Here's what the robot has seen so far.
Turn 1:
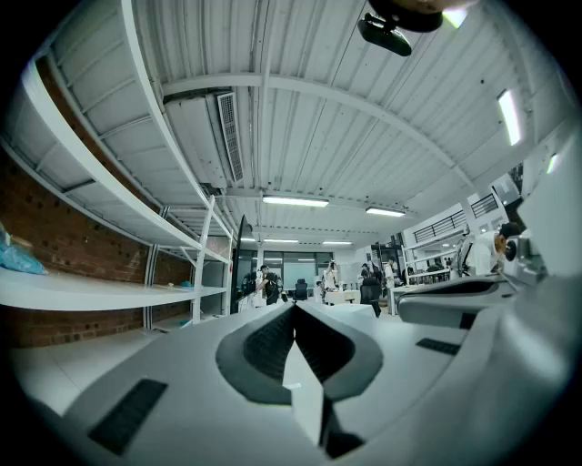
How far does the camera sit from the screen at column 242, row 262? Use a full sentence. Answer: From the look of it, the screen at column 242, row 262 is 1.14m from the camera.
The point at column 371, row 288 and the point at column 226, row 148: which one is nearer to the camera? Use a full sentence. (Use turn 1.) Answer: In the depth comparison of the point at column 371, row 288 and the point at column 226, row 148, the closer one is the point at column 226, row 148.
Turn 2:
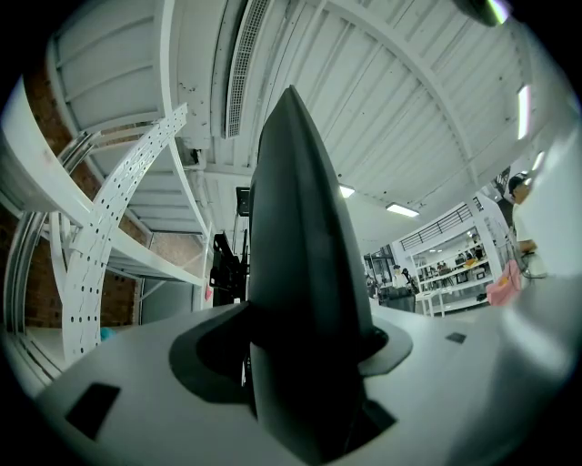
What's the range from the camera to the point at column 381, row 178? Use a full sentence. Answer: From where the picture was taken, the point at column 381, row 178 is about 2.01m away.
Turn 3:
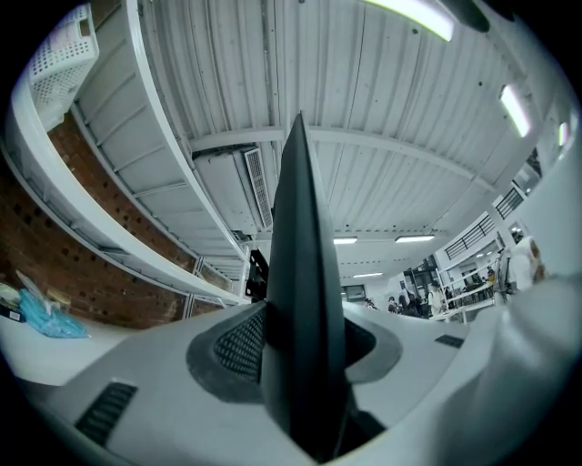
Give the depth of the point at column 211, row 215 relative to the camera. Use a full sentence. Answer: Looking through the camera, the point at column 211, row 215 is about 0.79m away.
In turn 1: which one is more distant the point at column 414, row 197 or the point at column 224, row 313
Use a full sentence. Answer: When the point at column 414, row 197 and the point at column 224, row 313 are compared by camera distance, the farther is the point at column 414, row 197.
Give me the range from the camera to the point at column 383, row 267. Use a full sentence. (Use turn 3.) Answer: The camera sees the point at column 383, row 267 at a depth of 4.92m.
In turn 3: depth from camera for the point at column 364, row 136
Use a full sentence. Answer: Measured from the camera, the point at column 364, row 136 is 1.10m away.
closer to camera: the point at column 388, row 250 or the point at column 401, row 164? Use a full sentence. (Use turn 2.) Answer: Between the point at column 388, row 250 and the point at column 401, row 164, the one that comes first in depth is the point at column 401, row 164.
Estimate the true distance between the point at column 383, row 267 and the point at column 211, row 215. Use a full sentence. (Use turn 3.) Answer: Measured point to point, the point at column 383, row 267 and the point at column 211, row 215 are 6.11m apart.
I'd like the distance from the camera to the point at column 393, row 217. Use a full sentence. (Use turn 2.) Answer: In camera coordinates, the point at column 393, row 217 has a depth of 3.24m.
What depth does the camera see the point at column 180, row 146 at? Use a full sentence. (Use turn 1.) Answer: The estimated depth of the point at column 180, row 146 from the camera is 1.22m.
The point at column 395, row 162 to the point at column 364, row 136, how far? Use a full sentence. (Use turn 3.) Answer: The direct distance between the point at column 395, row 162 and the point at column 364, row 136 works out to 0.78m.
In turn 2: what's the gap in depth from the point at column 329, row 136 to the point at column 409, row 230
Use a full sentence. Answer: The distance from the camera to the point at column 409, row 230 exceeds that to the point at column 329, row 136 by 2.79m.
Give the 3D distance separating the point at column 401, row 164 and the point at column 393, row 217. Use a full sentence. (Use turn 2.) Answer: The straight-line distance between the point at column 401, row 164 and the point at column 393, row 217 is 1.95m.
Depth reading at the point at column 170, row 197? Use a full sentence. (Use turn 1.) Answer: The camera is separated from the point at column 170, row 197 by 1.06m.
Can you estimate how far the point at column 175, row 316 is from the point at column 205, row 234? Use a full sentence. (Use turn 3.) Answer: As the crow flies, the point at column 205, row 234 to the point at column 175, row 316 is 0.92m.
